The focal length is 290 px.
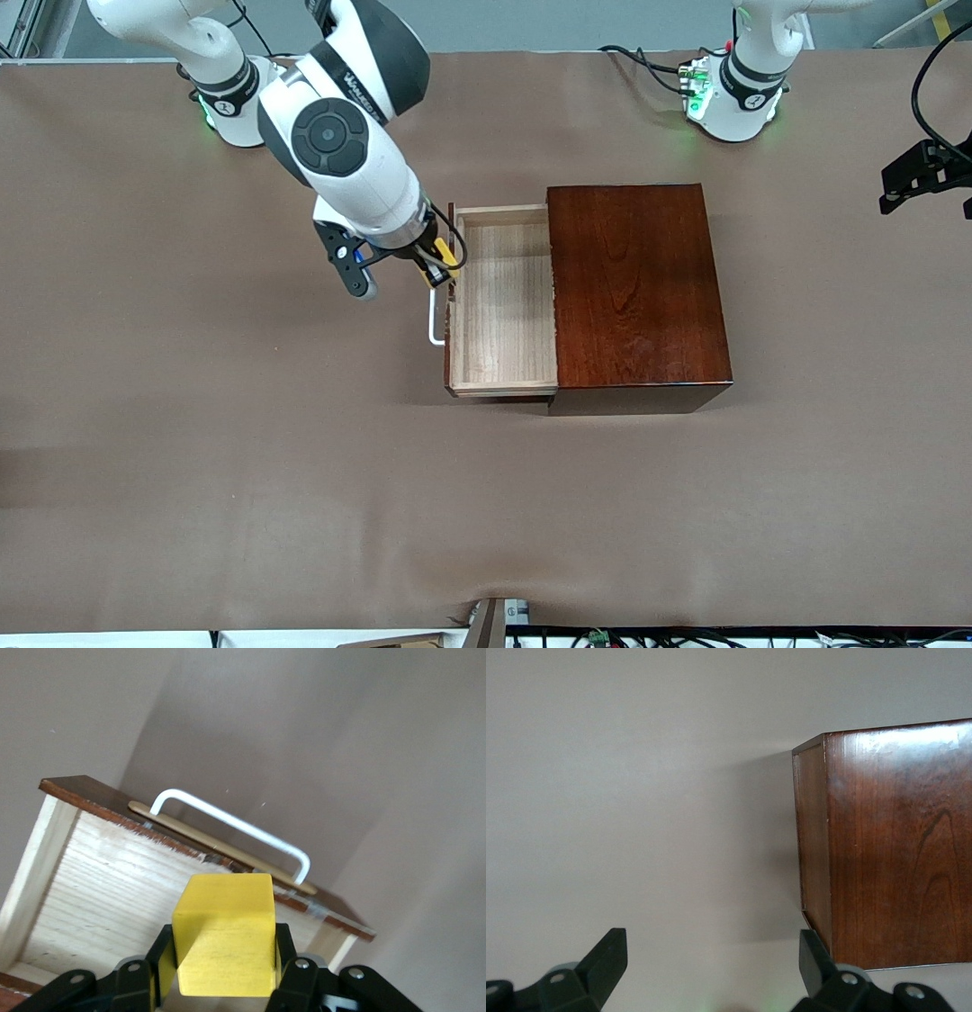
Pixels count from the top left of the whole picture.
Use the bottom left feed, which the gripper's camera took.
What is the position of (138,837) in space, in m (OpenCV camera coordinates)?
(-0.112, 0.007, 0.308)

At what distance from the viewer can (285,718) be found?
0.390 meters

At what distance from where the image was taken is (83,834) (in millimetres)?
303

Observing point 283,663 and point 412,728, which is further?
point 412,728

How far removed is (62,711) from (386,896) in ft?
1.793

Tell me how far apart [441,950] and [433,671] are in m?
0.459

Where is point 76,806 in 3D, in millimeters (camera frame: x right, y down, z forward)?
(-131, -20, 228)

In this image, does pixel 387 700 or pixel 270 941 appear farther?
pixel 387 700

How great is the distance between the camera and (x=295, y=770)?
412mm

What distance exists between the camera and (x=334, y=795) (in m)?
0.426

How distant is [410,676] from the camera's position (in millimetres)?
382

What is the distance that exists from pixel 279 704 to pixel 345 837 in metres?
0.216

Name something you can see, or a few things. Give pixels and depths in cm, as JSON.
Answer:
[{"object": "drawer", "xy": [114, 891], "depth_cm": 32.1}, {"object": "block", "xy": [224, 933], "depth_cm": 14.2}]

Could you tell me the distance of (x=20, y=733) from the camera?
1.236ft

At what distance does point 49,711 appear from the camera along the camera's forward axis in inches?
14.61

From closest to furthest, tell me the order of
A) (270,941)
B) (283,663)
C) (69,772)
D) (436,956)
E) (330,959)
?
1. (270,941)
2. (330,959)
3. (283,663)
4. (69,772)
5. (436,956)

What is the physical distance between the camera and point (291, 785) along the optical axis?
1.370ft

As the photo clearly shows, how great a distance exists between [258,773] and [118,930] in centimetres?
26.5
